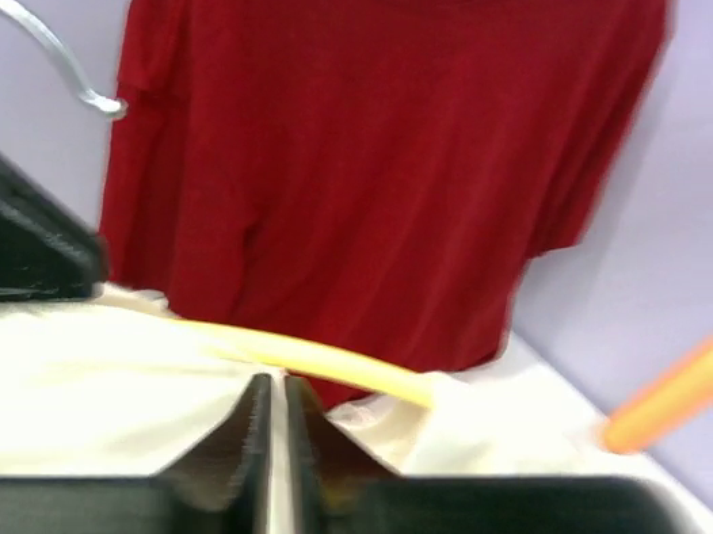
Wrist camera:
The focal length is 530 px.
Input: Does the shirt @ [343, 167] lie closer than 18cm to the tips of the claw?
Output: No.
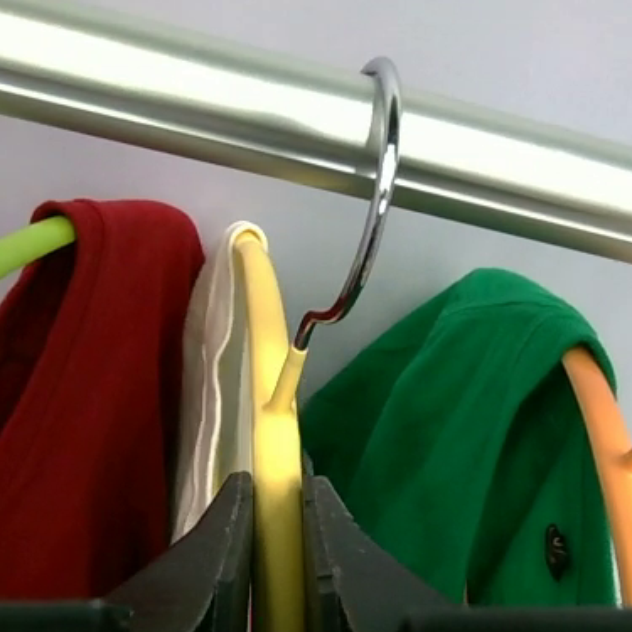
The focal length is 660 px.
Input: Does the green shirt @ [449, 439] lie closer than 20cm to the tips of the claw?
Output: Yes.
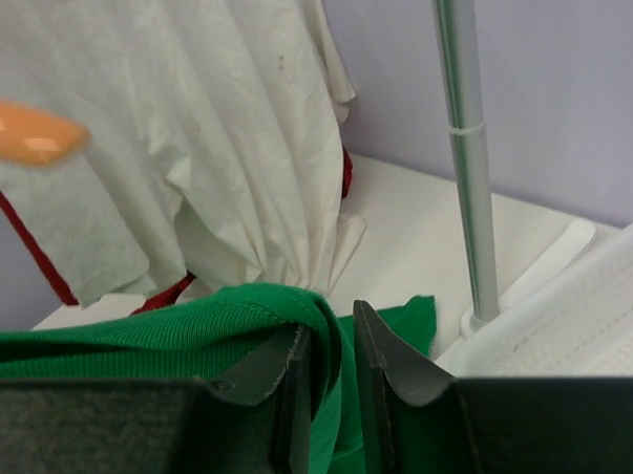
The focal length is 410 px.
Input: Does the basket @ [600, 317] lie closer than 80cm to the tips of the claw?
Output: Yes.
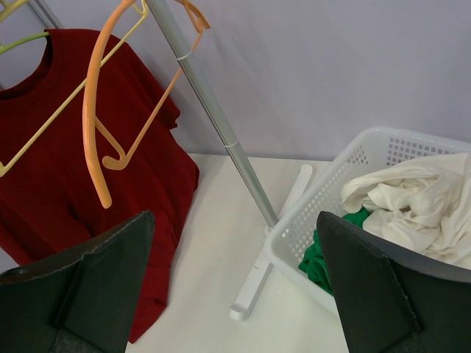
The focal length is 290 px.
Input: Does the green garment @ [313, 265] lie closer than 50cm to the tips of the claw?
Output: Yes.
